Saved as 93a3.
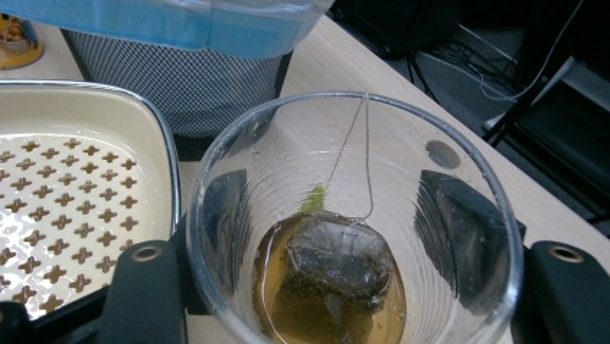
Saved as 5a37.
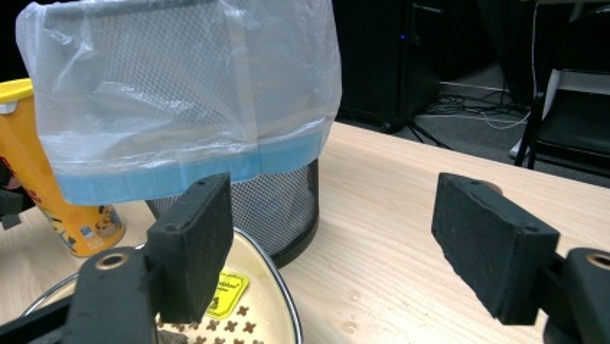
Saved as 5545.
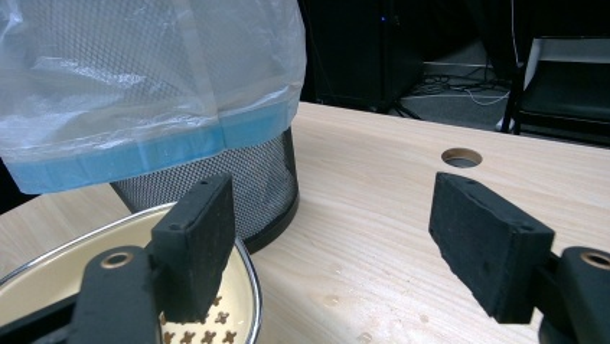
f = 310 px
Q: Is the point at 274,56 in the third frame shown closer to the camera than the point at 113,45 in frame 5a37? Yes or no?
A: No
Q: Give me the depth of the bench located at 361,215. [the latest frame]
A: Approximately 14.1 in
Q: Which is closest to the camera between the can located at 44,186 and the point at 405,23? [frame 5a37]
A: The can located at 44,186
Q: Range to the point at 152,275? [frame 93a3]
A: Approximately 2.4 in
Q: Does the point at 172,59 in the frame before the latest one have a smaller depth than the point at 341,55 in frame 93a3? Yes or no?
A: Yes
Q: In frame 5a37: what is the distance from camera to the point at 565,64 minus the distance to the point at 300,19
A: Approximately 24.6 in
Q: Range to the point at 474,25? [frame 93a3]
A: Approximately 82.1 in
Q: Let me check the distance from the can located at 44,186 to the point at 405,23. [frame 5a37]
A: Approximately 64.1 in
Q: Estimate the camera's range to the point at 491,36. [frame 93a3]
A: Approximately 80.4 in
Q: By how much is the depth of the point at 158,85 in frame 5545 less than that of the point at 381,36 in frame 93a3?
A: 59.8 in
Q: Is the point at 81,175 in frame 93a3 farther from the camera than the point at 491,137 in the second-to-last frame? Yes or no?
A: No
